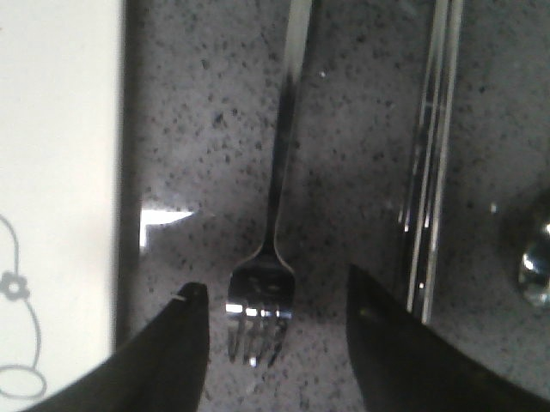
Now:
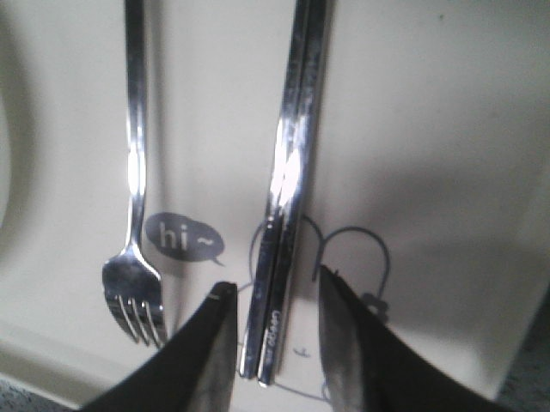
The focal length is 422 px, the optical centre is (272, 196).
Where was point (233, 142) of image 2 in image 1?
out of view
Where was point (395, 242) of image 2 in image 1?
[15, 219]
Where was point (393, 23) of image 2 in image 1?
out of view
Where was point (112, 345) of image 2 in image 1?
out of view
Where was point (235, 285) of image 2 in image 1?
on the gripper
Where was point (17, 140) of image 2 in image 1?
out of view
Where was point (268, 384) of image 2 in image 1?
out of view
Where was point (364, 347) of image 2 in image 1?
on the gripper
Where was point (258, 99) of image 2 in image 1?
out of view
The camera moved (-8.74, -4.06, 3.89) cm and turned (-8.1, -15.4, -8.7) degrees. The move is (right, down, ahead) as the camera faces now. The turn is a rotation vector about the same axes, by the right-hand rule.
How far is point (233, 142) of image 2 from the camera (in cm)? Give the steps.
Match in image 1: out of view, so can't triangulate
Depth by eye ≈ 14.1 cm
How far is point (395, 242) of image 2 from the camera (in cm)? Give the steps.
Match in image 1: (15, 219)
Lens distortion: small
Without the rotation = (15, 219) rotated by (8.1, 15.4, 8.7) degrees = (154, 133)
Shift in x = 154 - 395 = -241 px
Pixels from centre = 154 - 272 = -118 px
Depth = (focal length · move right - pixels from centre · move ahead) / shift = (422 · (-8.74) - (-118) · 3.89) / (-241) = (-3688.28 - (-459.02)) / (-241) = -3229.26 / (-241) = 13.4 cm
